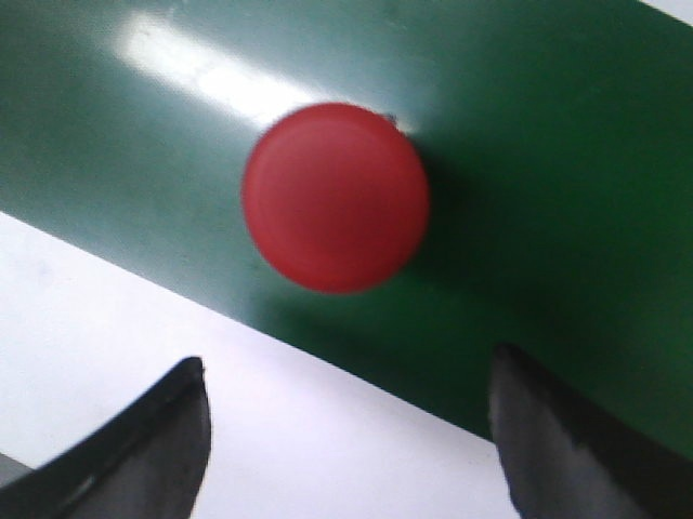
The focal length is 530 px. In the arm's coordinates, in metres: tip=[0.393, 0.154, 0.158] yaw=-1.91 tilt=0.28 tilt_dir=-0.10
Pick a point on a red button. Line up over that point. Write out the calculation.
Red button: at (336, 188)
Spot straight below the gripper: (368, 319)
Gap right in the picture ≈ -0.003 m
Gap up in the picture ≈ 0.045 m
Picture right, in the arm's axes = (cos(yaw), sin(yaw)) = (cos(-1.91), sin(-1.91)) = (-0.333, -0.943)
Picture up, in the arm's axes = (-sin(yaw), cos(yaw)) = (0.943, -0.333)
Move = gap right · picture right + gap up · picture up = -0.003 · (-0.333, -0.943) + 0.045 · (0.943, -0.333) = (0.043, -0.012) m
Goal = tip + move = (0.393, 0.154) + (0.043, -0.012) = (0.436, 0.142) m
Length of the move = √(0.043² + (-0.012)²) = 0.045 m
Lined up before moving (within 0.02 m)? 0.045 ≥ 0.02, so no
